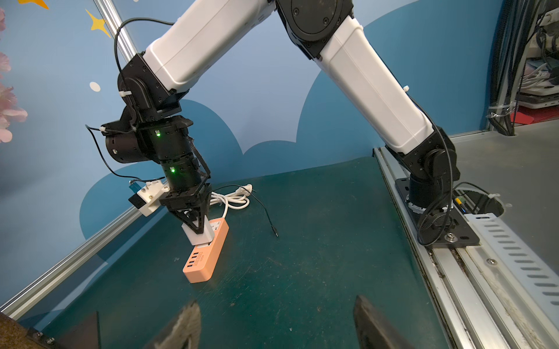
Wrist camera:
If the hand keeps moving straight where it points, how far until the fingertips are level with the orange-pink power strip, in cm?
21.7
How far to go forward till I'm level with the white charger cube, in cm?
25.7
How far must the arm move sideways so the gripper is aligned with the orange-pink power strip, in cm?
left 13.5
